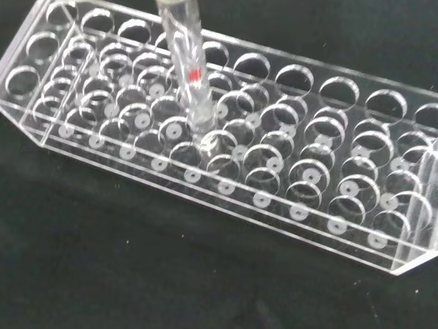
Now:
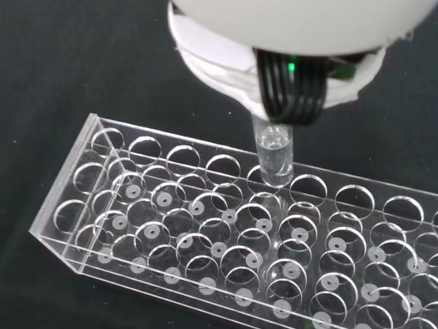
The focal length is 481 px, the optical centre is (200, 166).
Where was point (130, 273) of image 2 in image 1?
[88, 146]
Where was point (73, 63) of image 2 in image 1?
out of view
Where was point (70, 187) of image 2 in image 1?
[23, 56]
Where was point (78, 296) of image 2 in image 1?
[39, 165]
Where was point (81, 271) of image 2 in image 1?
[44, 143]
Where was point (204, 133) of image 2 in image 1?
hidden
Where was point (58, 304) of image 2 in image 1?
[20, 171]
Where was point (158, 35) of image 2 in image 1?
out of view
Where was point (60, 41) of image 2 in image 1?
out of view
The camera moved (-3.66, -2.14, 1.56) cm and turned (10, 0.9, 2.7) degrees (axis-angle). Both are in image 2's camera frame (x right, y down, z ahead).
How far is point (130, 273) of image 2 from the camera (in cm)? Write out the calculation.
Match in image 1: (88, 146)
Lens distortion: small
With the camera's turn undone = (88, 146) rotated by (-10, -0.9, -2.7) degrees = (80, 236)
Parallax in x = 80 - 130 = -50 px
Pixels from centre = 80 - 200 = -120 px
Depth = (focal length * move right - pixels from centre * move ahead) / parallax = (481 * (-3.66) - (-120) * 1.56) / (-50) = (-1760.46 - (-187.2)) / (-50) = -1573.26 / (-50) = 31.5 cm
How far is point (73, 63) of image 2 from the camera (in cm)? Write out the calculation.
Match in image 1: out of view, so can't triangulate
Depth by eye: about 41.1 cm
